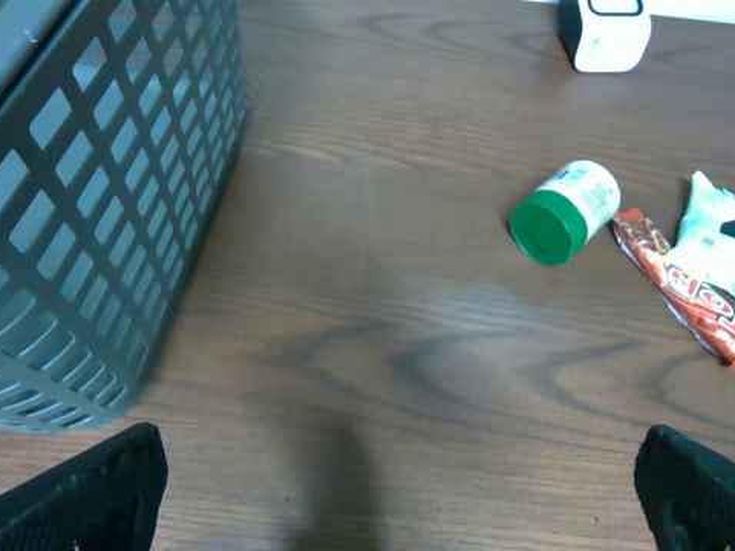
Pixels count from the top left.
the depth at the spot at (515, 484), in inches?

14.2

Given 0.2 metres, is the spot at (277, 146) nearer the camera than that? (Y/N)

N

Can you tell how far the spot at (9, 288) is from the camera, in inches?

8.2

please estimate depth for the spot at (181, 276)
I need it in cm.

40.4

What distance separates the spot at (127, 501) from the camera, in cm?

9.1

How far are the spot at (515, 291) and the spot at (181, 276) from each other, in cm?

28.6

